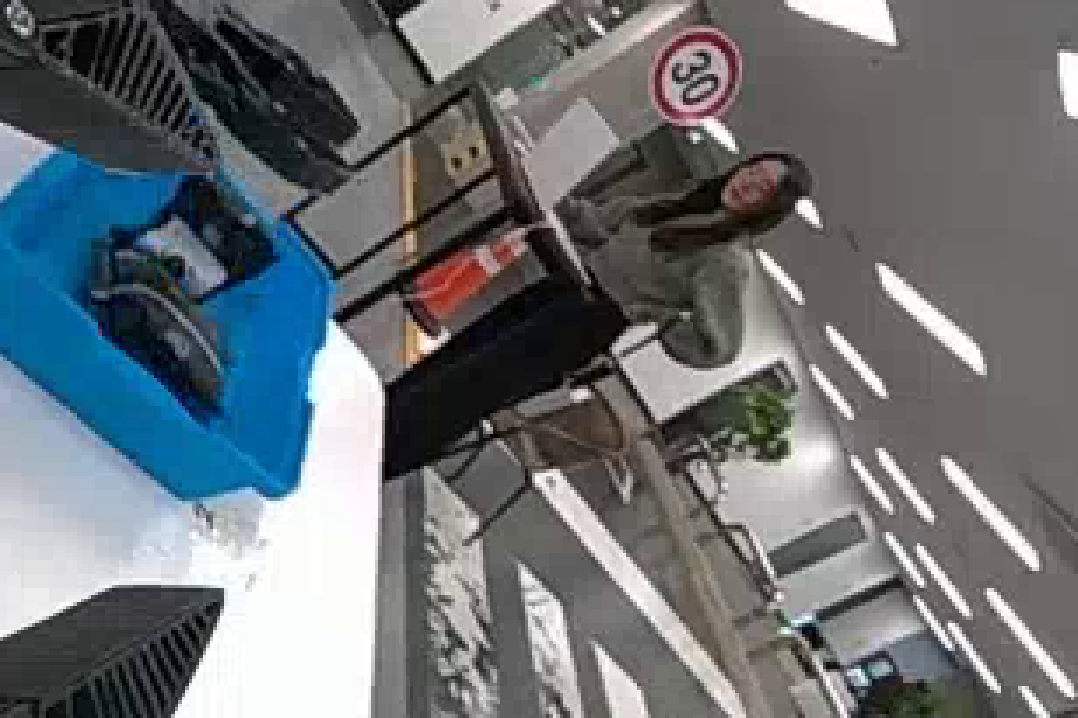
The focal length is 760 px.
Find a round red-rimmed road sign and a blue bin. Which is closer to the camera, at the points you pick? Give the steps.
Round red-rimmed road sign: at (698, 61), depth ≈ 351.9 cm
Blue bin: at (218, 457), depth ≈ 47.0 cm
Comparison: 47.0 < 351.9
Closer: blue bin
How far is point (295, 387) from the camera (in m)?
0.596
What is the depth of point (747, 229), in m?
2.170
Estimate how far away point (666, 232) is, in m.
2.214
